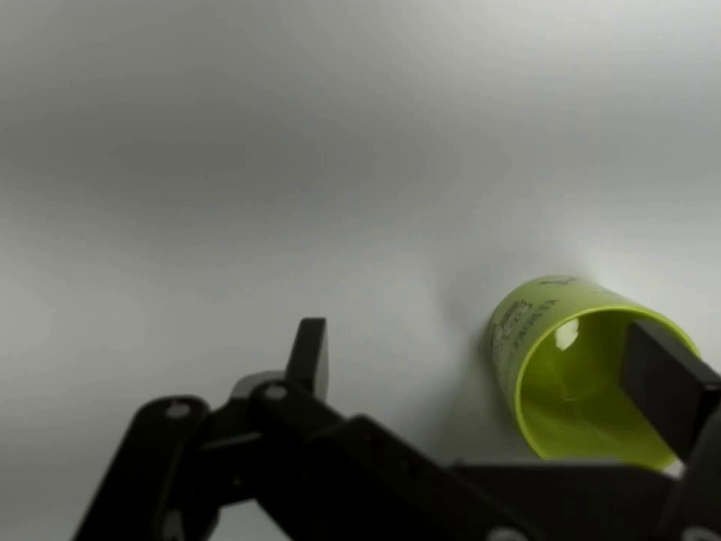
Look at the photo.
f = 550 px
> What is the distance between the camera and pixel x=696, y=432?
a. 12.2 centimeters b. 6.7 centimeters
a. 12.2 centimeters
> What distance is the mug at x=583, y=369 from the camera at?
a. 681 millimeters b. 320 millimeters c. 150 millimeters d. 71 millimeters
b. 320 millimeters
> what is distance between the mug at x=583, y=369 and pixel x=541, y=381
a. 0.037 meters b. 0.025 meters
b. 0.025 meters
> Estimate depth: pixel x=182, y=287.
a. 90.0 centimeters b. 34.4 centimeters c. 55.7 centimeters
b. 34.4 centimeters
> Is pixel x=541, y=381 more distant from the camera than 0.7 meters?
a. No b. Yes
a. No
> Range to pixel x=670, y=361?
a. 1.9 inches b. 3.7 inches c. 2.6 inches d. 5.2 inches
d. 5.2 inches
